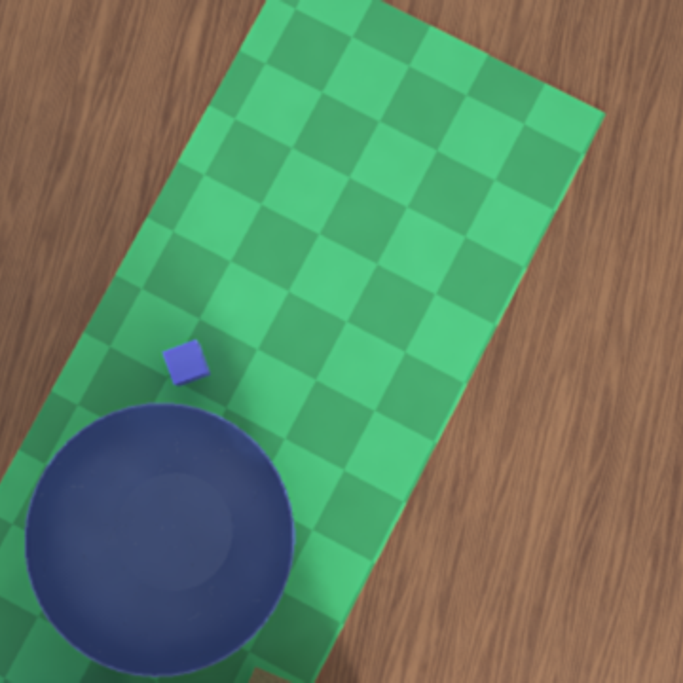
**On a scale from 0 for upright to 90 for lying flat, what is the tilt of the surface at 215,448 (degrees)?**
51 degrees

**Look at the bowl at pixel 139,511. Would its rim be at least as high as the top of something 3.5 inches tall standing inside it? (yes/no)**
no

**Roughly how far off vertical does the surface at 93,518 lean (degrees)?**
59 degrees

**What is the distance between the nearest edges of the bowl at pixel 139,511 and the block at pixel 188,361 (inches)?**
0.9 inches

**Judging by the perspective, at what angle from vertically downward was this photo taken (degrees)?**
6 degrees

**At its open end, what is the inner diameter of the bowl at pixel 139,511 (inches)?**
6.5 inches

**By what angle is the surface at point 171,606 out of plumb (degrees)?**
62 degrees

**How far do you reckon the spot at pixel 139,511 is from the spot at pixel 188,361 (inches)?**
4.3 inches

